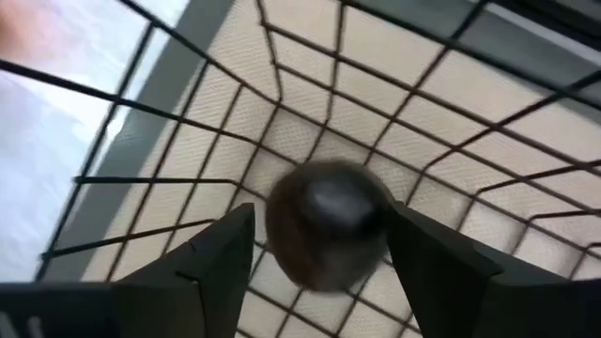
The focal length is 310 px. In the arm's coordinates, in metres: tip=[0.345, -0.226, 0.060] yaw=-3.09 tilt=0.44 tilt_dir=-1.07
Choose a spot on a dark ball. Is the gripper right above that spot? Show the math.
Dark ball: at (329, 235)
Going straight down, the gripper lands at: (328, 219)
Gap right in the image ≈ 0.001 m
Gap up in the image ≈ -0.005 m
Image right, in the arm's axes = (cos(yaw), sin(yaw)) = (cos(-3.09), sin(-3.09)) = (-0.999, -0.052)
Image up, in the arm's axes = (-sin(yaw), cos(yaw)) = (0.052, -0.999)
Move = gap right × image right + gap up × image up = 0.001 × (-0.999, -0.052) + (-0.005) × (0.052, -0.999) = (-0.001, 0.005) m
Target = tip + move = (0.345, -0.226) + (-0.001, 0.005) = (0.344, -0.221) m
Distance to move = √((-0.001)² + 0.005²) = 0.005 m
Lined up (within 0.02 m)? 0.005 < 0.02, so yes
